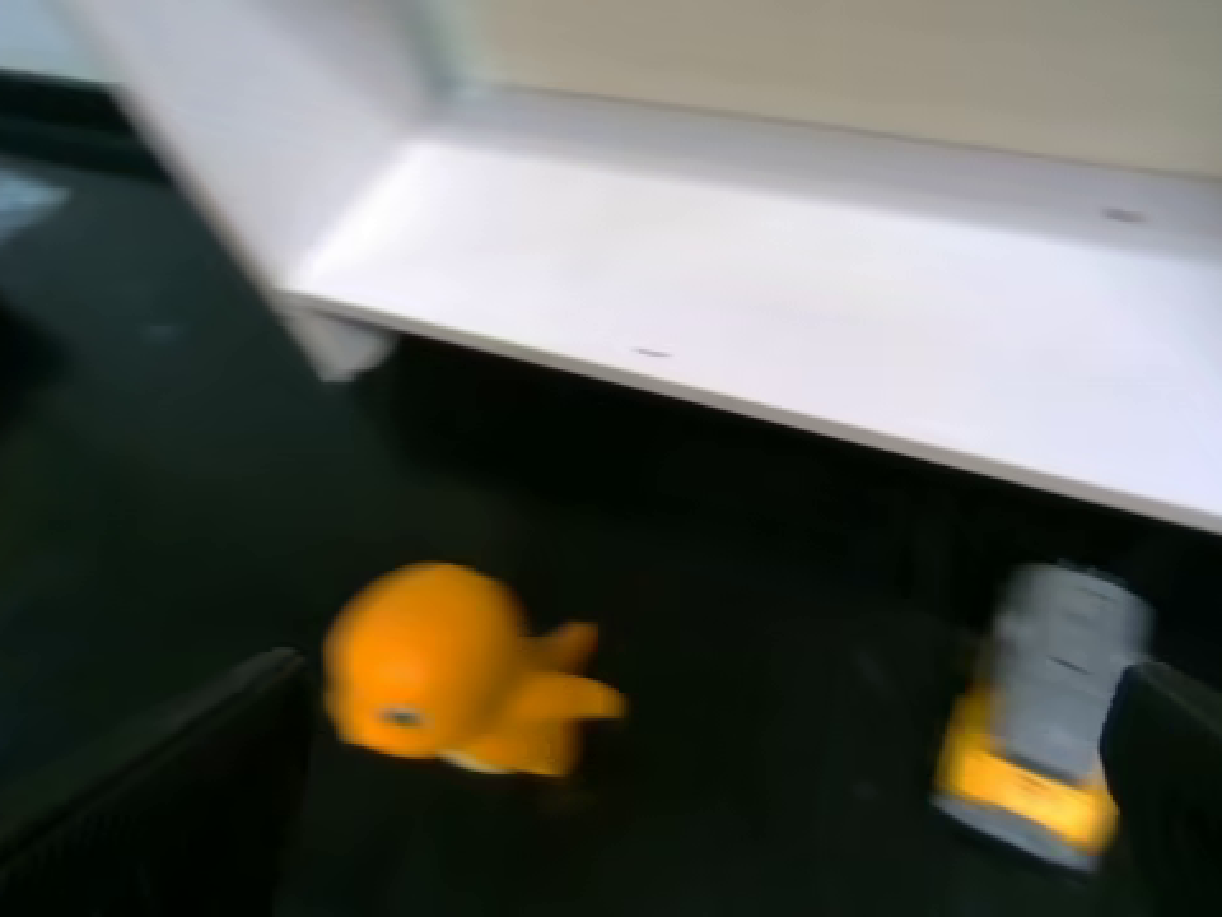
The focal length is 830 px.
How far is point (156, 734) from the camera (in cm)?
7.8
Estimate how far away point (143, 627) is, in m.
0.45
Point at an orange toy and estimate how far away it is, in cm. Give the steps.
Position in the image: (456, 689)
Endpoints: (458, 764), (493, 579)
Apparent size = √((493 − 458)² + (764 − 579)²) = 188 px
Physical size ≈ 6.8 cm
Distance = focal length × physical size ÷ apparent size = 830 × 6.8 ÷ 188 = 30.0 cm
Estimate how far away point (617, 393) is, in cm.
49.7
